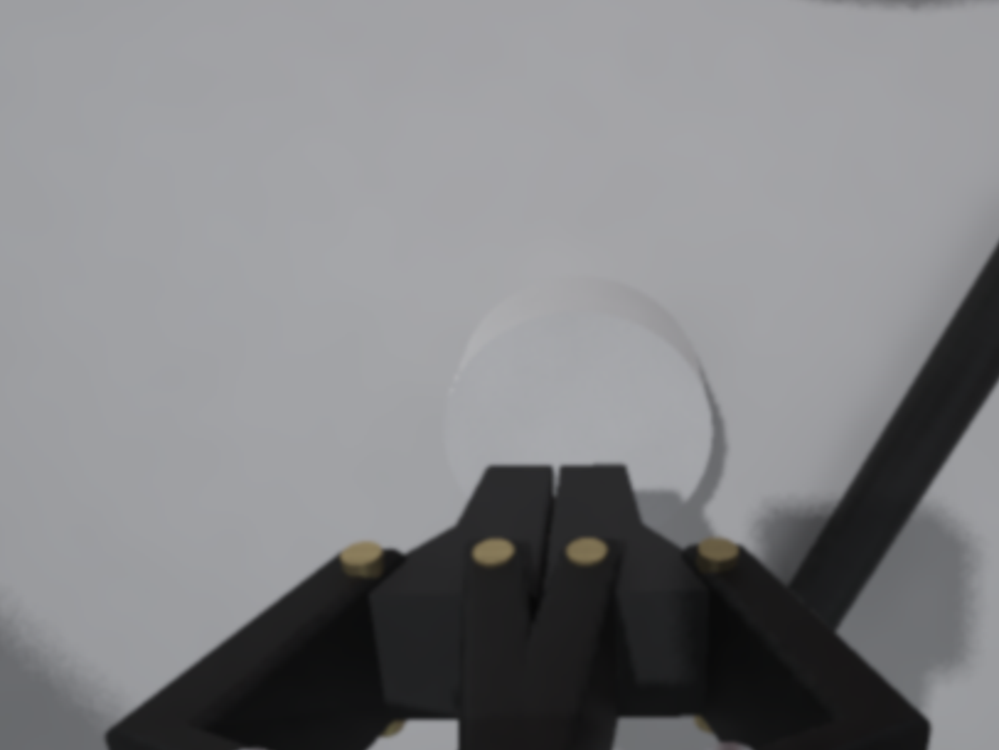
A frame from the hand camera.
you're the gripper. is the marker at pixel (963, 367) less than 4 cm from your fingertips? Answer in JSON.
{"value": false}
